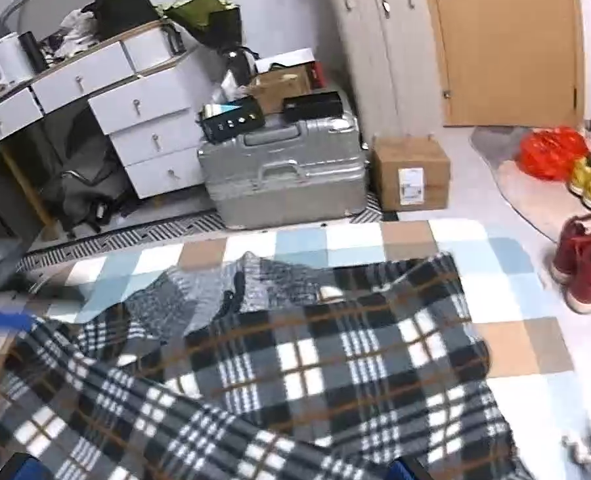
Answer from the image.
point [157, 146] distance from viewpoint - 1.274 m
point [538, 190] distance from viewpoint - 1.208 m
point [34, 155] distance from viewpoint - 1.576 m
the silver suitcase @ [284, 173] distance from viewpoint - 1.101 m
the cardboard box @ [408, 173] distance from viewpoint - 1.116 m
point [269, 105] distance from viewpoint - 1.084 m
